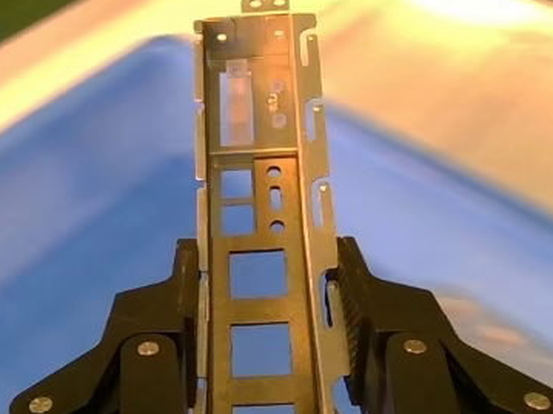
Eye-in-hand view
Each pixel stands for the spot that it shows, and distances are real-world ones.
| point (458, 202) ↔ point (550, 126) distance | 18.4 cm |
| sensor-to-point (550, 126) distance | 44.6 cm |
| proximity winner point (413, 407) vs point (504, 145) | point (413, 407) |
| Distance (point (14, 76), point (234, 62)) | 27.8 cm |
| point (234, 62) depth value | 18.5 cm |
